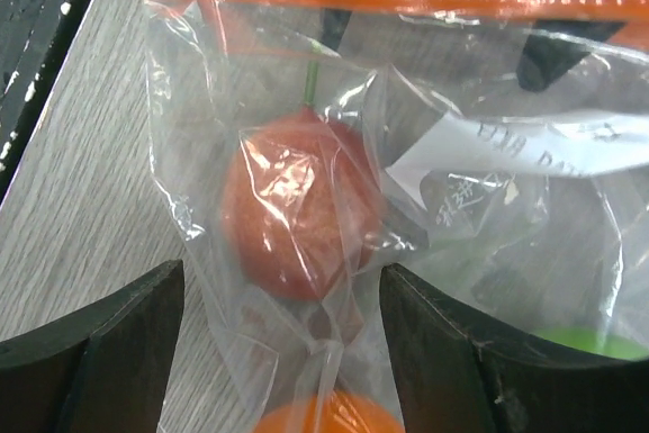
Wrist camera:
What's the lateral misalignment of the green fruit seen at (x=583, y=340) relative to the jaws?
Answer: Approximately 5.6 inches to the right.
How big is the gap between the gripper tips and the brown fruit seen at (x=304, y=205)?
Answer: The brown fruit seen at (x=304, y=205) is 0.9 inches away.
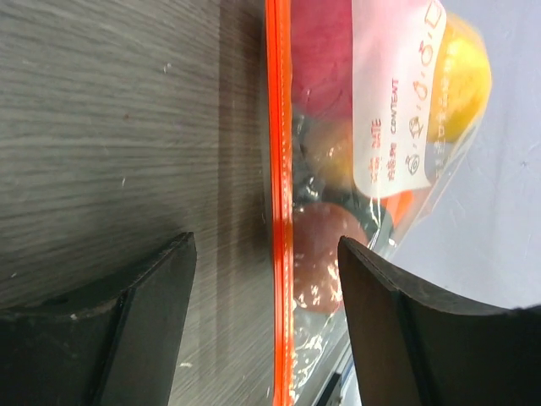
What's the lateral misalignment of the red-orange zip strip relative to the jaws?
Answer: Approximately 0.2 inches to the right.
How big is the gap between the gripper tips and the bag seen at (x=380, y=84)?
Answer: The bag is 3.4 inches away.
